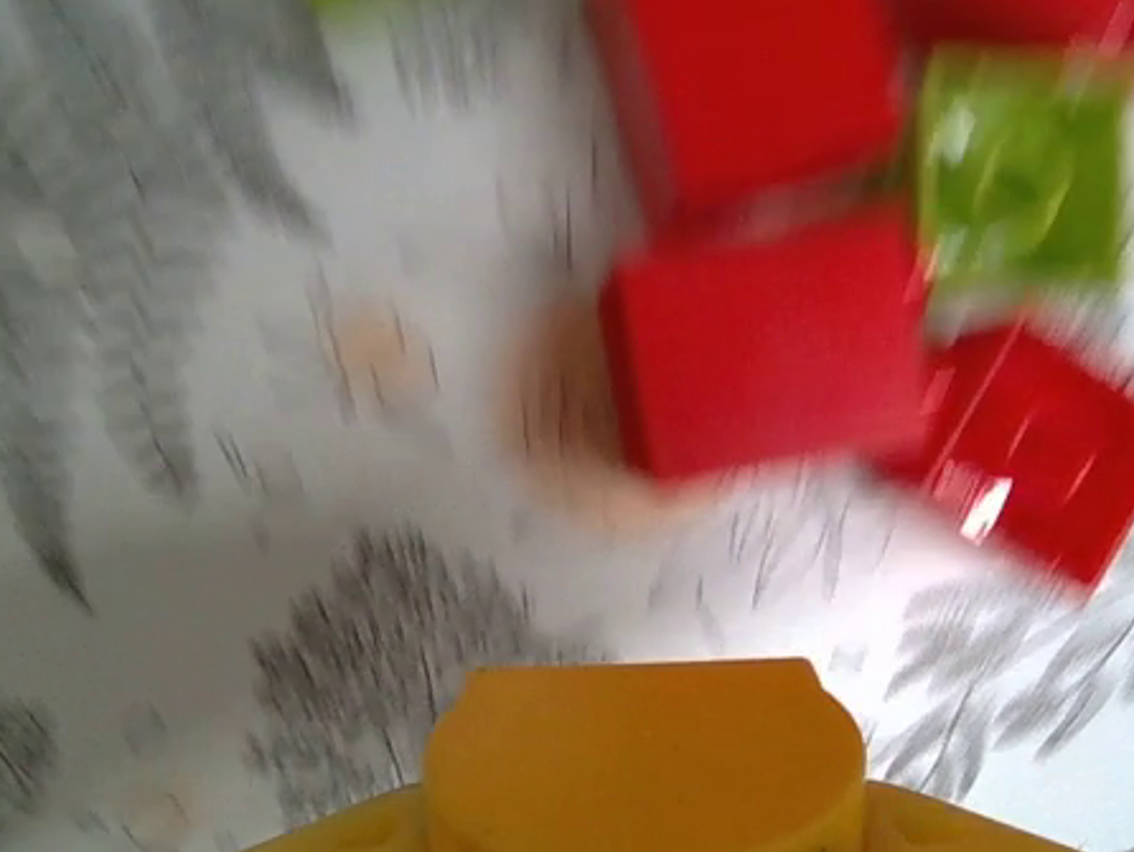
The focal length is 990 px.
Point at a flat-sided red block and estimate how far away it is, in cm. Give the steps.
Position in the image: (761, 352)
Endpoints: (755, 242), (782, 459)
Size in the image = sqrt((782 - 755)**2 + (459 - 242)**2) = 219 px
Physical size ~ 2.8 cm
Depth = focal length * physical size / size in the image = 990 * 2.8 / 219 = 12.7 cm
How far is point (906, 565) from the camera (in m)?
0.165
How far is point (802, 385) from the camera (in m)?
0.129
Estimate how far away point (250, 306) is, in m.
0.150
